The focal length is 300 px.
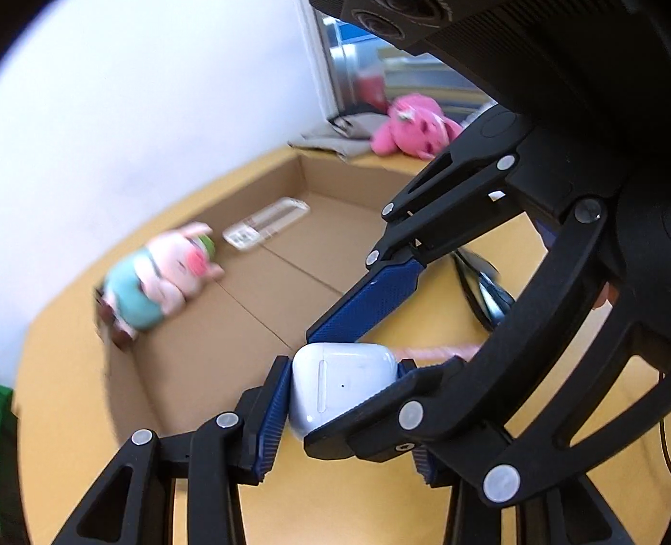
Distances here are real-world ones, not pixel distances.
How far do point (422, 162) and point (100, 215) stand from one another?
0.883 metres

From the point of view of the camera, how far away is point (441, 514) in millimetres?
150

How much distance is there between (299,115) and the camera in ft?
3.201

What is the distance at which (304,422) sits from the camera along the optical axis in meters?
0.093

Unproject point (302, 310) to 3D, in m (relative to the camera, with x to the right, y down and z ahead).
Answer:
(-0.038, 0.043, 0.332)

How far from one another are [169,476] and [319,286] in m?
0.301

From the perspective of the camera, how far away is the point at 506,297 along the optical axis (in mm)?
260

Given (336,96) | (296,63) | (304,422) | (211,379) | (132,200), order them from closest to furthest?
(304,422) < (211,379) < (132,200) < (296,63) < (336,96)

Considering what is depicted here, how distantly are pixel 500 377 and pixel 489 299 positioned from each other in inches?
9.48

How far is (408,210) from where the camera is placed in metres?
0.121

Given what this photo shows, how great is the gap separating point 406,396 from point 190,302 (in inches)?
15.58

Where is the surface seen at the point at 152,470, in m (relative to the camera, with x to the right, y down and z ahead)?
(-0.047, 0.049, 0.052)

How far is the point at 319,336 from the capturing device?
0.127m

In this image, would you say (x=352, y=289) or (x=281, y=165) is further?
(x=281, y=165)

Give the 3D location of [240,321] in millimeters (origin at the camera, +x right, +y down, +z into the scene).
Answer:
(-115, 58, 340)

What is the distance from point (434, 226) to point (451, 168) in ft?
0.083

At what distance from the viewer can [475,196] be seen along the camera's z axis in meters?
0.093

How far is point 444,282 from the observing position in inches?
12.87

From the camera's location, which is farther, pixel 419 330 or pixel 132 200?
pixel 132 200

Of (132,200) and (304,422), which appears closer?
(304,422)

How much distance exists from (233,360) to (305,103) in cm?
99.2

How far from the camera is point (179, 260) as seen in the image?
361 mm

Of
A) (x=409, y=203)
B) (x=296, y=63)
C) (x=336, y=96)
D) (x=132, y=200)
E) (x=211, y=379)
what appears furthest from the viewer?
(x=336, y=96)
